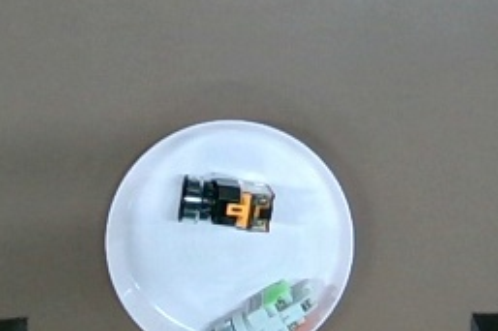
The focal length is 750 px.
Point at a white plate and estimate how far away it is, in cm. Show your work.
Location: (181, 275)
Edge pixels: (105, 241), (351, 241)
Apparent span = 351 - 105 = 246 px
Real span ≈ 18.5 cm
Depth = focal length × real span / apparent span = 750 × 18.5 / 246 = 56.4 cm
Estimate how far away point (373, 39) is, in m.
0.57
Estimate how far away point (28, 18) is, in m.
0.56
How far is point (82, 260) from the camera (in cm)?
57.0
